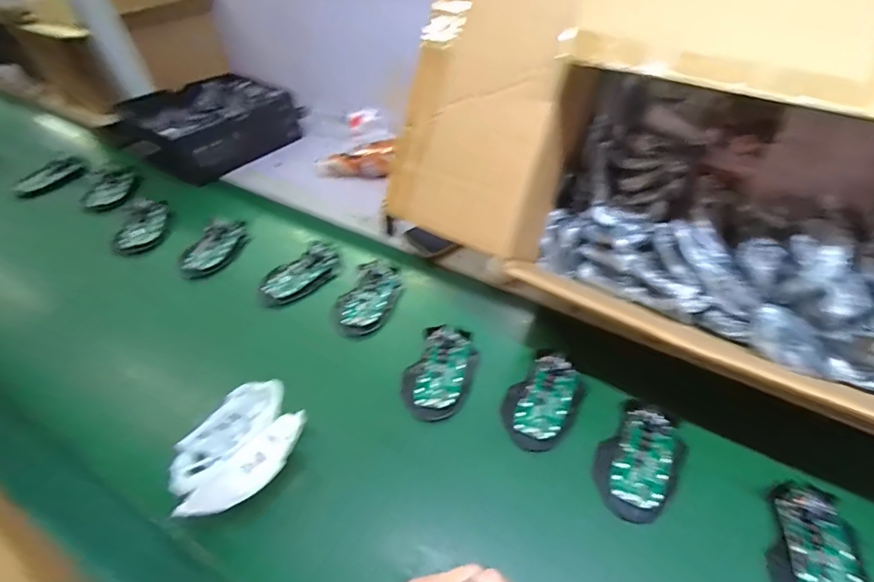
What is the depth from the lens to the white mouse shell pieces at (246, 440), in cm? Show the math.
Edges: (171, 513), (281, 406)
Physical span parallel to the image plane ≈ 14.1 cm
Apparent span = √((281 − 171)² + (513 − 406)²) = 153 px
Focal length ≈ 440 px
Distance = focal length × physical span ÷ apparent span = 440 × 14.1 ÷ 153 = 40.5 cm
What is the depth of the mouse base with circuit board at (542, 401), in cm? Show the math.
Edges: (573, 365), (513, 441)
Physical span parallel to the image plane ≈ 10.2 cm
Apparent span = √((573 − 513)² + (441 − 365)²) = 97 px
Distance = focal length × physical span ÷ apparent span = 440 × 10.2 ÷ 97 = 46.3 cm
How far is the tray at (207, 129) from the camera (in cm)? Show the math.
Edges: (118, 146), (295, 100)
Physical span parallel to the image plane ≈ 35.1 cm
Apparent span = √((295 − 118)² + (146 − 100)²) = 183 px
Distance = focal length × physical span ÷ apparent span = 440 × 35.1 ÷ 183 = 84.4 cm
